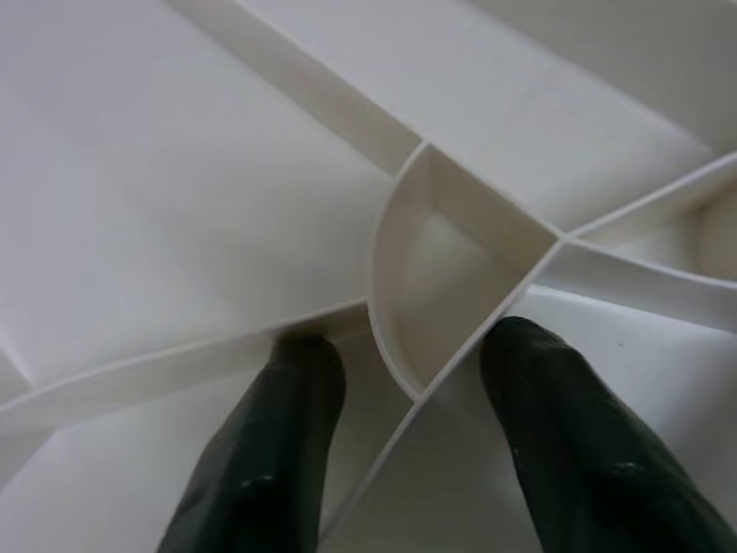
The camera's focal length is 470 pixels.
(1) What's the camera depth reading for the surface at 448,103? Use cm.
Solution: Around 13.2 centimetres
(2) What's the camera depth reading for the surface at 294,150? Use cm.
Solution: Around 13.7 centimetres
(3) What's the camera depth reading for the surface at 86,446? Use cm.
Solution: Around 11.7 centimetres
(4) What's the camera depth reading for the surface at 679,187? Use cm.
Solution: Around 10.5 centimetres
